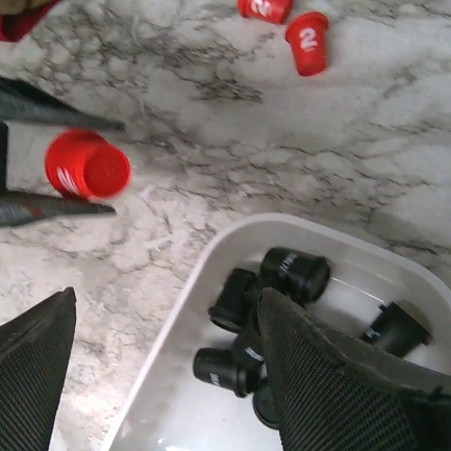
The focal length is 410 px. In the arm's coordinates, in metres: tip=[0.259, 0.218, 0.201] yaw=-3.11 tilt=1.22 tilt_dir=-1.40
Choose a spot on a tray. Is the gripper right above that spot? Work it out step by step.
Tray: pixel (188, 442)
Where the gripper would land: (238, 340)
Offset right in the picture ≈ -0.054 m
Offset up in the picture ≈ -0.069 m
Picture right, in the arm's axes = (cos(yaw), sin(yaw)) = (cos(-3.11), sin(-3.11)) = (-1.000, -0.032)
Picture up, in the arm's axes = (-sin(yaw), cos(yaw)) = (0.032, -1.000)
Move = offset right · picture right + offset up · picture up = -0.054 · (-1.000, -0.032) + (-0.069) · (0.032, -1.000) = (0.052, 0.071) m
New position = tip + move = (0.259, 0.218) + (0.052, 0.071) = (0.311, 0.289) m
Distance to move = √(0.052² + 0.071²) = 0.088 m
Lined up (within 0.02 m)? 0.088 ≥ 0.02, so no
